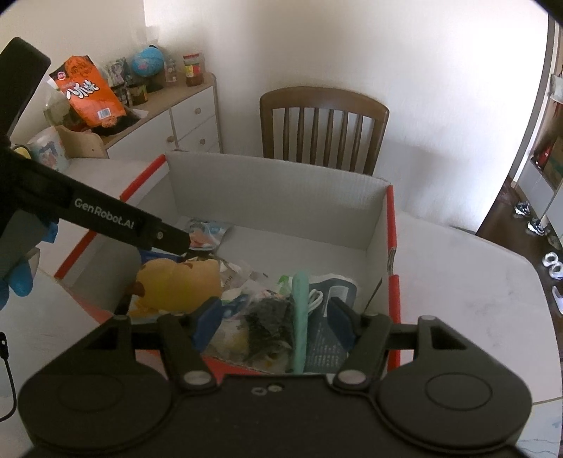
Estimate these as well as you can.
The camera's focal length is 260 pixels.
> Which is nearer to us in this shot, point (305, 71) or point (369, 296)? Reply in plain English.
Point (369, 296), by the look of it.
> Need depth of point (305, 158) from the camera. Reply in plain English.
I'd estimate 1.004 m.
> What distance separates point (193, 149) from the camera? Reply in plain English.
Maybe 0.935 m.
